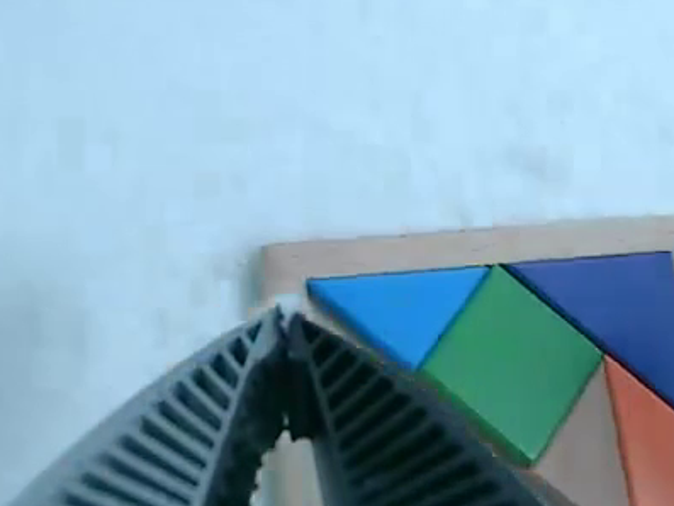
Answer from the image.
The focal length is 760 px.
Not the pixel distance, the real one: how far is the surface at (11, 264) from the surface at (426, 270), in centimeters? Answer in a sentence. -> The surface at (11, 264) and the surface at (426, 270) sit about 10.2 cm from each other.
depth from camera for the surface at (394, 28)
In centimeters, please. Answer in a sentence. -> From where the picture was taken, the surface at (394, 28) is about 21.5 cm away.
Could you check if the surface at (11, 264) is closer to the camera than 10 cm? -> no
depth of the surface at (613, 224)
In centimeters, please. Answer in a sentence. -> The estimated depth of the surface at (613, 224) from the camera is 21.3 cm.
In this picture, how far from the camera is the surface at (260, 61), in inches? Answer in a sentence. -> From the lens, the surface at (260, 61) is about 8.1 in away.
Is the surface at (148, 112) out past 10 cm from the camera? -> yes
